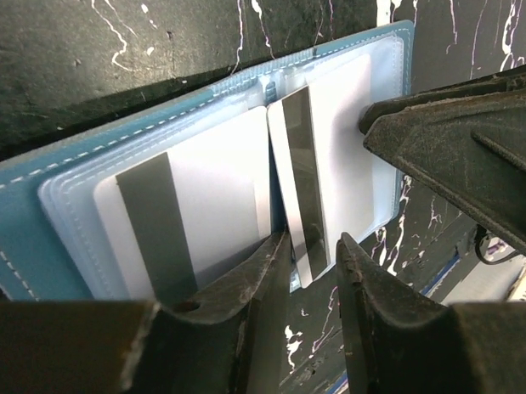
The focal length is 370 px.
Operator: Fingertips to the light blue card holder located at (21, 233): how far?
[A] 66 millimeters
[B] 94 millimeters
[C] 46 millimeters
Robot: B
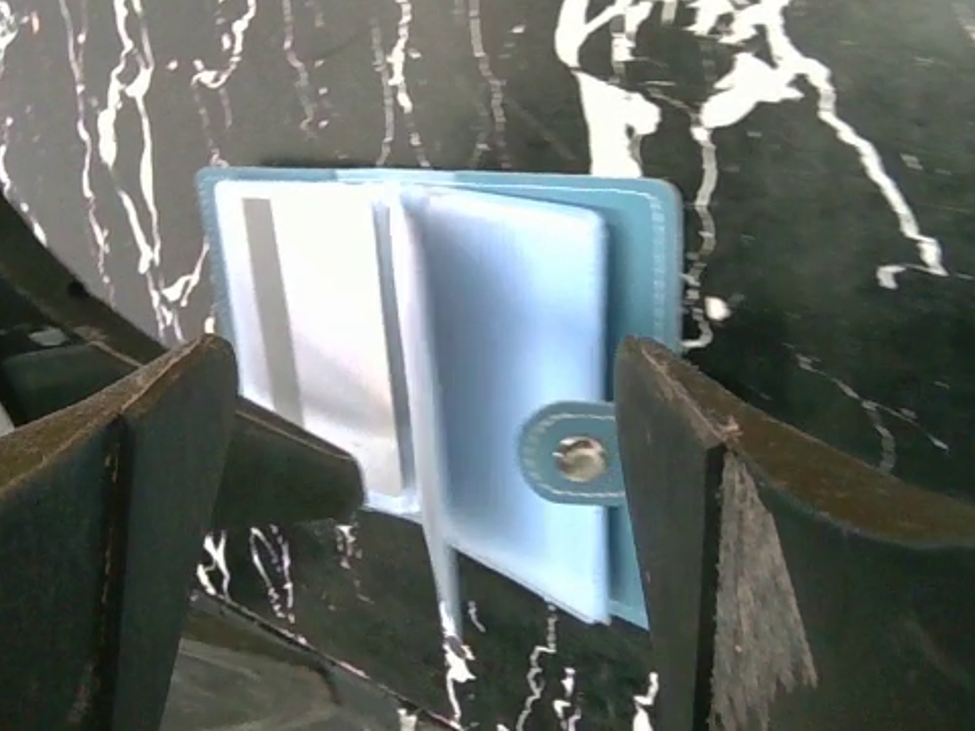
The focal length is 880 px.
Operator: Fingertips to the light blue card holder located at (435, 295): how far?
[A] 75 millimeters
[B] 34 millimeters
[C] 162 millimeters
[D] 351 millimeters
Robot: A
